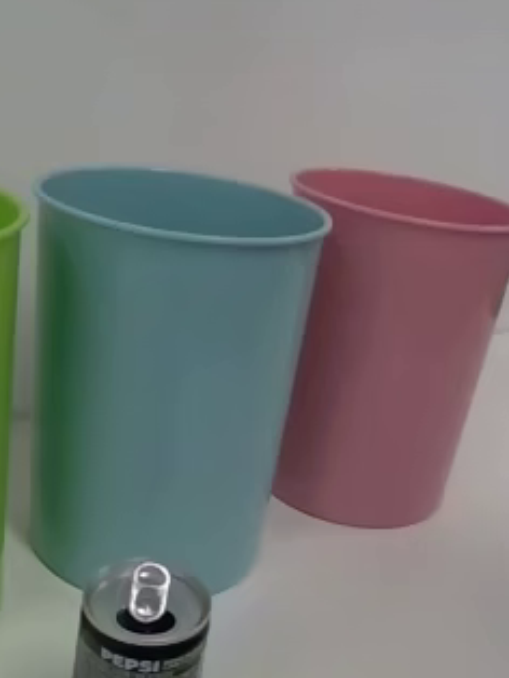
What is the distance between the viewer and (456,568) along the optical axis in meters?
0.574

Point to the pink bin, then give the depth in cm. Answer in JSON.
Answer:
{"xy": [395, 337], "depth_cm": 55.0}

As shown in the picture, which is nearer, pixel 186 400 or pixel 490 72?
pixel 186 400

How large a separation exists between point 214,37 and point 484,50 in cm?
31.6

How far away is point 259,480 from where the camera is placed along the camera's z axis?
1.639 ft

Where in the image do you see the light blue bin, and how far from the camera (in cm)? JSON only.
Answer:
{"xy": [171, 365], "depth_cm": 43.6}

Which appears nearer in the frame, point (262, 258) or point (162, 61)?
point (262, 258)

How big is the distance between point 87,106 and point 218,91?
114mm

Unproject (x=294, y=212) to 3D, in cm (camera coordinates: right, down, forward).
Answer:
(2.4, -7.5, 51.9)

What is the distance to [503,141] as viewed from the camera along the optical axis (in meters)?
0.917

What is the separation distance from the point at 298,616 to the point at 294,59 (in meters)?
0.451

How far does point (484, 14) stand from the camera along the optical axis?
2.723 feet

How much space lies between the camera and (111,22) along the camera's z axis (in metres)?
0.610

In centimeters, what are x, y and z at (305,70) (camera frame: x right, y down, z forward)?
(4.2, -22.2, 72.7)

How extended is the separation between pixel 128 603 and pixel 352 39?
22.22 inches

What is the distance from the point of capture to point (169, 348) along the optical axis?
0.431 metres

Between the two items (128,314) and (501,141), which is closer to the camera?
(128,314)

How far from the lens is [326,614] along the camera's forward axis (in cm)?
50.8

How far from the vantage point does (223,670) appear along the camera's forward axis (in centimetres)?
44.9
